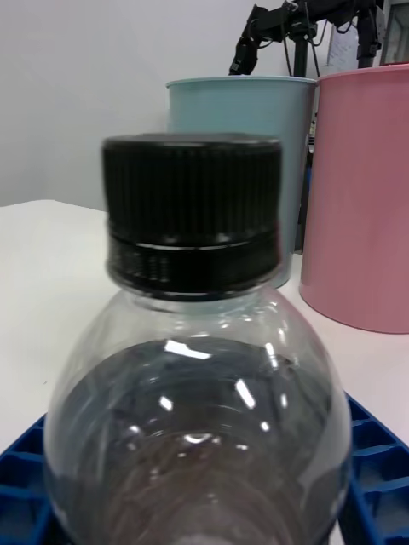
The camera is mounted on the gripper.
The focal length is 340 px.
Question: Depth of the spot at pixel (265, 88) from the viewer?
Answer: 11.6 inches

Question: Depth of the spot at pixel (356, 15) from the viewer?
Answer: 28.1 inches

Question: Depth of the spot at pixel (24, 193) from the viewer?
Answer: 49.6 inches

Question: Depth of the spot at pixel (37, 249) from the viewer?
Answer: 20.7 inches

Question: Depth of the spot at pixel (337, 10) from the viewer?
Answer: 28.1 inches

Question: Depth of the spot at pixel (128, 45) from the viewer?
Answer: 57.9 inches

